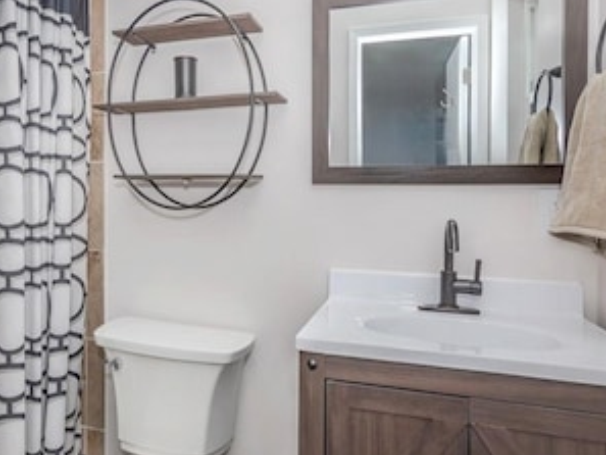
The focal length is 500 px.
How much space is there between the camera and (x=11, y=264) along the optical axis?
1.30 meters

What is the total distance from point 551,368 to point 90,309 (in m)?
1.45

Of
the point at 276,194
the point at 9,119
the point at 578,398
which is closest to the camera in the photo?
the point at 578,398

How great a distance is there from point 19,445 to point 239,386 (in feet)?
2.08

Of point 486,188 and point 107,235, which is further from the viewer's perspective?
point 107,235

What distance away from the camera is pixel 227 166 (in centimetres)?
160

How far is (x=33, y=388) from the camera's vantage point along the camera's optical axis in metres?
1.42

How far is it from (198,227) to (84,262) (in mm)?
406

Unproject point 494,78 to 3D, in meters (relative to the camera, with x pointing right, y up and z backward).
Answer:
(0.52, 0.41, -1.39)

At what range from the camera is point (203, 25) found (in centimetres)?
151

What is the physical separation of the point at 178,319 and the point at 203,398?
1.07 ft

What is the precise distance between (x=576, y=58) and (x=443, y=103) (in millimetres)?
343

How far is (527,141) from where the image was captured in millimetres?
1367

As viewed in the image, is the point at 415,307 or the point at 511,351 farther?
the point at 415,307

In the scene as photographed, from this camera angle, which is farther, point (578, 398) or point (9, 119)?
point (9, 119)

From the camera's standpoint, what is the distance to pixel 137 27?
65.4 inches

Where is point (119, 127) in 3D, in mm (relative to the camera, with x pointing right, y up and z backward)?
(-643, 347, -1693)

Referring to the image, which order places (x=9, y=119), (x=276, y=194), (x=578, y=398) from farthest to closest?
(x=276, y=194), (x=9, y=119), (x=578, y=398)

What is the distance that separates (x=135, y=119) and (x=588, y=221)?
4.48ft

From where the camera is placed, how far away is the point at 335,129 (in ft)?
4.90

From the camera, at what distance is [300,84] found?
1531mm

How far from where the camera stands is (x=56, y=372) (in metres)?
1.49

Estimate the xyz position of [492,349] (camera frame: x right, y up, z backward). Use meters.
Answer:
(0.38, -0.25, -1.04)
